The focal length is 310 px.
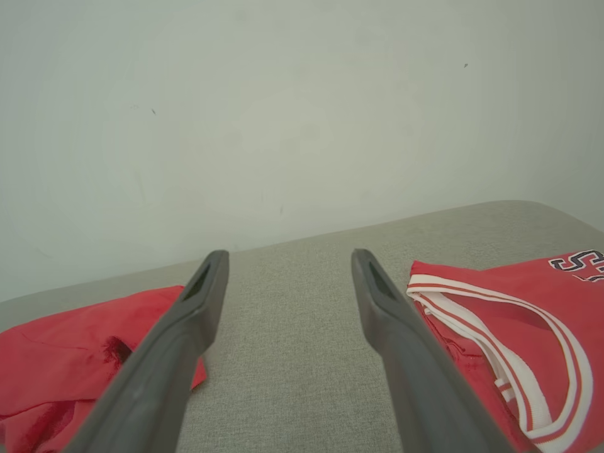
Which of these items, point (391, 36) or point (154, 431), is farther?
point (391, 36)

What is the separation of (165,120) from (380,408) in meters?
0.564

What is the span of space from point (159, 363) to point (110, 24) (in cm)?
63.8

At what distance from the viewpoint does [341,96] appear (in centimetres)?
54.8

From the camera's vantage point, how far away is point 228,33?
506 millimetres

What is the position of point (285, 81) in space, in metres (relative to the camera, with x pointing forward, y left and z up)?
(0.538, 0.029, 0.254)

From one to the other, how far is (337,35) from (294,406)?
0.537 meters

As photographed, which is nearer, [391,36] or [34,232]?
[391,36]

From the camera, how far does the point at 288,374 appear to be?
26.6cm

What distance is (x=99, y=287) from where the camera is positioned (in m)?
0.487

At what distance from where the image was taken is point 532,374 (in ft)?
0.672

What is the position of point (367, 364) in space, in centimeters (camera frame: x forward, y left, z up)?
(26.0, -5.5, -11.7)

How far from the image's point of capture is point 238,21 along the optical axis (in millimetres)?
500

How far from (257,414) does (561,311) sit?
254 millimetres

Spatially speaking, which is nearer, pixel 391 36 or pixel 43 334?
pixel 43 334

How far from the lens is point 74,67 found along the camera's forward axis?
524 millimetres

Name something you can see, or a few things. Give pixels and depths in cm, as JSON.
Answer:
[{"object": "jersey", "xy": [558, 333], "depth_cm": 22.4}]

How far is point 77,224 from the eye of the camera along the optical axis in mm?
653
